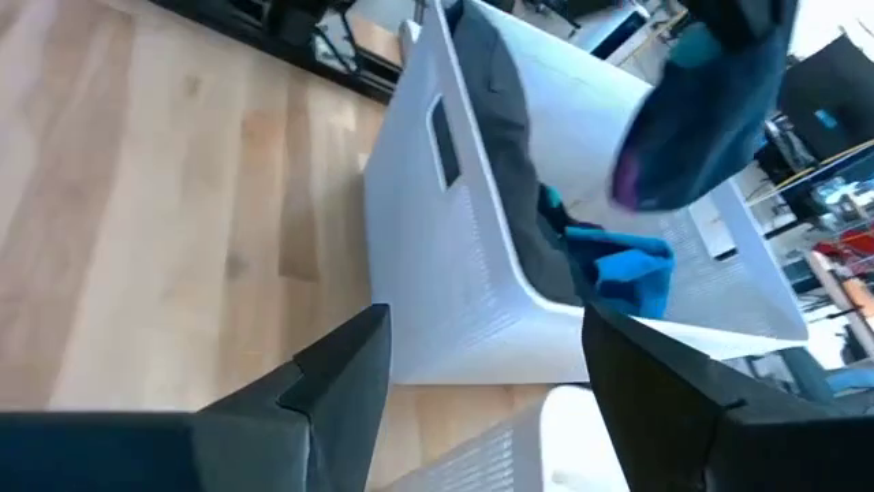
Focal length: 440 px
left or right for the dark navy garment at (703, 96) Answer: right
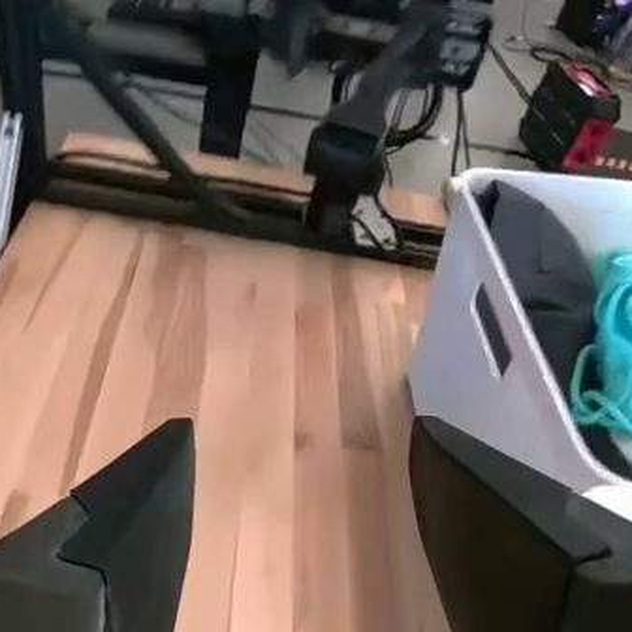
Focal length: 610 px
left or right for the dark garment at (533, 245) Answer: right
